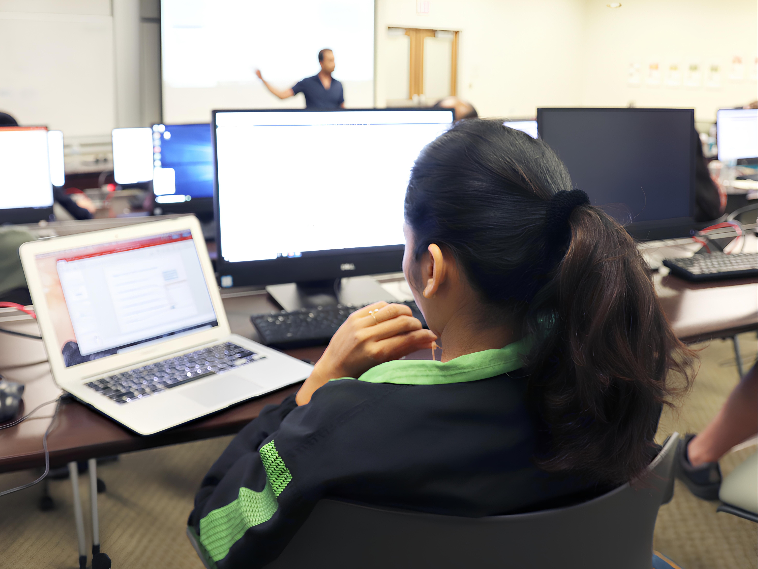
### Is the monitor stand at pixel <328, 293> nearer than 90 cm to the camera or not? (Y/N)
N

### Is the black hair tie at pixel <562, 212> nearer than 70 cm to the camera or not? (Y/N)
N

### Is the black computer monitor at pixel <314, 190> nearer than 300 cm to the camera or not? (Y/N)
Y

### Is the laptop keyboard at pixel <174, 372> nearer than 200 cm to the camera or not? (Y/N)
Y

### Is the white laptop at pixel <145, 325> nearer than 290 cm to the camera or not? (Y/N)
Y

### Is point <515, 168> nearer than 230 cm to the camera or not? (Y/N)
Y

